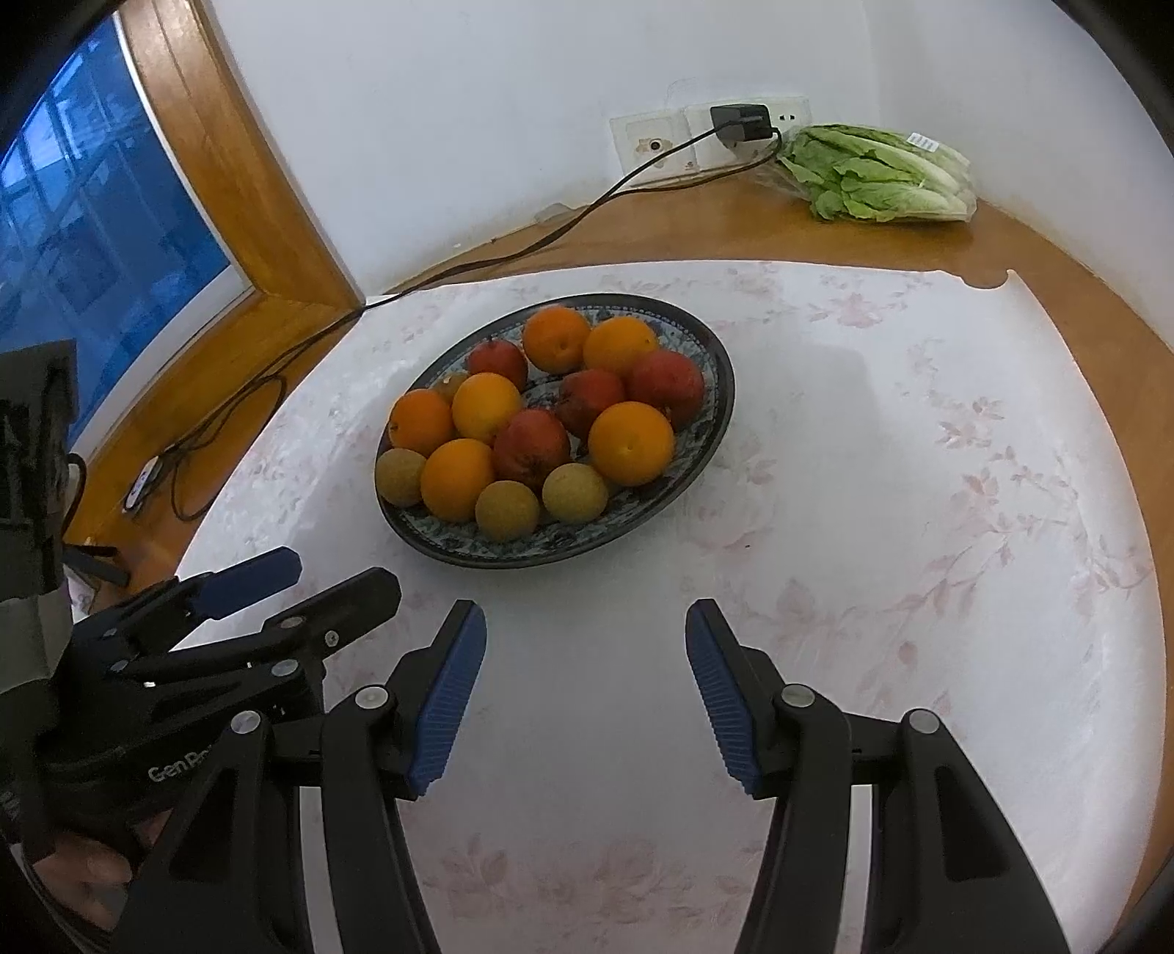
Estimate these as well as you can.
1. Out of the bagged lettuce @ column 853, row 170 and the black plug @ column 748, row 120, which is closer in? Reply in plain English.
The bagged lettuce is the nearer one.
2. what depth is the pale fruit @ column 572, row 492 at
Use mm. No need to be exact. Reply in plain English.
160 mm or so.
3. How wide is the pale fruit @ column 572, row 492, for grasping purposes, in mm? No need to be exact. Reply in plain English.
I'd estimate 24 mm.
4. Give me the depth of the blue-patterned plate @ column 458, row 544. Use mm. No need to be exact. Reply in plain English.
It's 174 mm away.
